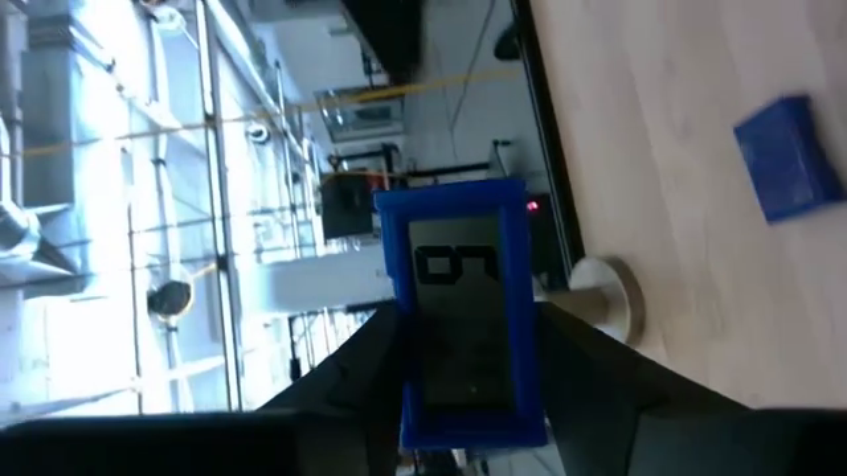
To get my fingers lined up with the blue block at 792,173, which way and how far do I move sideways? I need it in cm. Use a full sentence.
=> Relative to the jaws, the side-to-side position of the blue block at 792,173 is 17.7 centimetres right.
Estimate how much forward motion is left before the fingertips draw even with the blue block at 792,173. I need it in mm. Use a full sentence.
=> The approach-axis offset between the TCP and the blue block at 792,173 is 121 millimetres.
